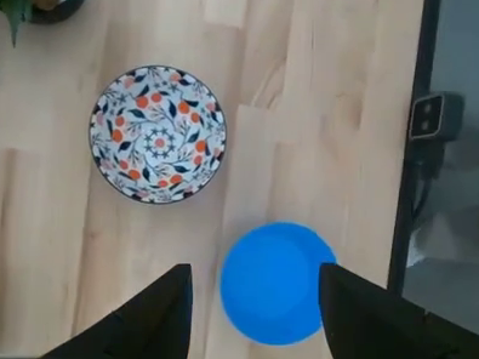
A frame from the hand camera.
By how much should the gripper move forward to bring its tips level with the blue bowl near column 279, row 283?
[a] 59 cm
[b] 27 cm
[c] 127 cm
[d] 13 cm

b

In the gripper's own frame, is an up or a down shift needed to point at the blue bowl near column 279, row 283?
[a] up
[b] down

b

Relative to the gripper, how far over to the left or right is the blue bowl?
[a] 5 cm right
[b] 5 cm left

a

